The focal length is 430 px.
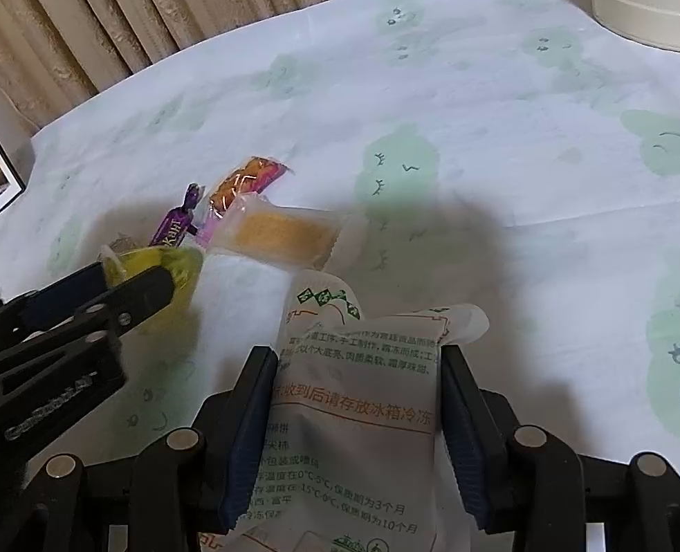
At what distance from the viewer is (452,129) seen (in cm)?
21.5

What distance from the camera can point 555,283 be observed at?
0.475 feet

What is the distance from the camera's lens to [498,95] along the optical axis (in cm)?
22.1

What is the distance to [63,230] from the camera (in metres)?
0.317

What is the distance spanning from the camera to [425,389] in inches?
4.08

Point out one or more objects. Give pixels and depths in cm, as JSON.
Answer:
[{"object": "white printed plastic pouch", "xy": [358, 422], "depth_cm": 10.1}]

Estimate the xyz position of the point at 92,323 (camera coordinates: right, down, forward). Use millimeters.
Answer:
(-85, 17, 128)

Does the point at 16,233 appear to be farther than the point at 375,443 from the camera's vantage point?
Yes

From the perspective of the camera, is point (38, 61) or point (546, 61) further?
point (38, 61)

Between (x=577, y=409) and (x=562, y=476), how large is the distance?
6.3 cm

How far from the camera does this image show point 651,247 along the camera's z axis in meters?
0.135

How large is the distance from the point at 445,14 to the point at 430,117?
0.160 m

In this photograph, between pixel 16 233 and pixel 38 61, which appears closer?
pixel 16 233

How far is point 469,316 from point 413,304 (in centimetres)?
3.2

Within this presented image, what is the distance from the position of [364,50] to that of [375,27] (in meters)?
0.046

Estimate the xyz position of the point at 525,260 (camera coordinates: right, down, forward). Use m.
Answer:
(0.072, -0.005, 0.155)

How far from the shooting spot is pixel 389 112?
24.4cm

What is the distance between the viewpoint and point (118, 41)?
777 mm
